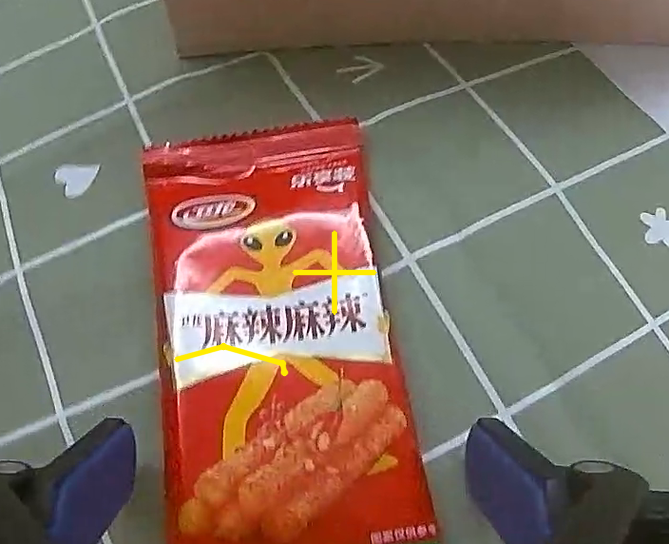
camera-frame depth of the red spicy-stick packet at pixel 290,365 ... 15.0 centimetres
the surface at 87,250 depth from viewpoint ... 19.7 centimetres
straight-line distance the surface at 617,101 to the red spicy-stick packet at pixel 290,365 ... 14.8 centimetres
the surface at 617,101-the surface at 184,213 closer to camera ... the surface at 184,213
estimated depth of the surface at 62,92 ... 23.2 centimetres
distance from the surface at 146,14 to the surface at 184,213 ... 10.8 centimetres
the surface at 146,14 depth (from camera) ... 25.1 centimetres
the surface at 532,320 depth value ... 18.1 centimetres
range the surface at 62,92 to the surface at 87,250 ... 7.2 centimetres
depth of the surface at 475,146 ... 21.1 centimetres
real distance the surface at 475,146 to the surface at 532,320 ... 6.0 centimetres
